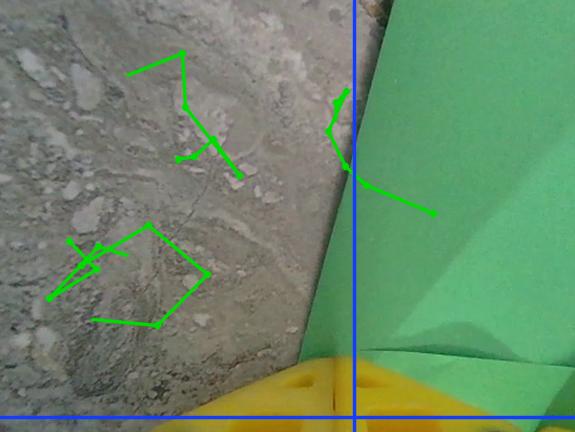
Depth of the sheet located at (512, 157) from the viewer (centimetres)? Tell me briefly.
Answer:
9.9cm from the camera.
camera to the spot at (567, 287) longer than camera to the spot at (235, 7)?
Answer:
yes
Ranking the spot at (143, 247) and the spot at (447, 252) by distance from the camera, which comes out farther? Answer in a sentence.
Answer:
The spot at (447, 252) is deeper.
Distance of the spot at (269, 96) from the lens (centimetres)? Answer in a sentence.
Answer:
The depth is 7.3cm.
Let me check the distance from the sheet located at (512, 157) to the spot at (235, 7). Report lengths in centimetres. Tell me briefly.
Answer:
Looks like 6.7cm.
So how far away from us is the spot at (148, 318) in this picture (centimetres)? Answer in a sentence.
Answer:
The depth is 7.4cm.
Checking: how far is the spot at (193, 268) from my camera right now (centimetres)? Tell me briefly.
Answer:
7.5cm.
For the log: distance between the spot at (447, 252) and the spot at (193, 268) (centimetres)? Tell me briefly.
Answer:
About 5.3cm.
